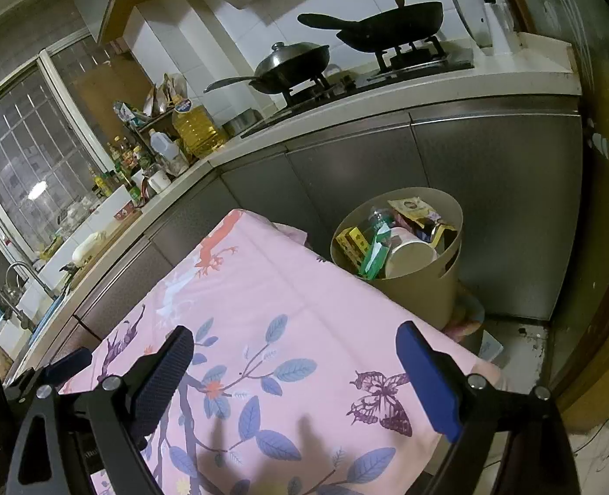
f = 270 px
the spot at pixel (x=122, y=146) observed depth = 112.9cm
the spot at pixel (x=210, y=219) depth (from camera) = 97.0cm
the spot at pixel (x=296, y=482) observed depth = 16.7cm
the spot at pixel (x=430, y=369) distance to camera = 8.2cm
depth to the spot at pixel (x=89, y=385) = 40.0cm
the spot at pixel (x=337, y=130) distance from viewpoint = 58.2cm
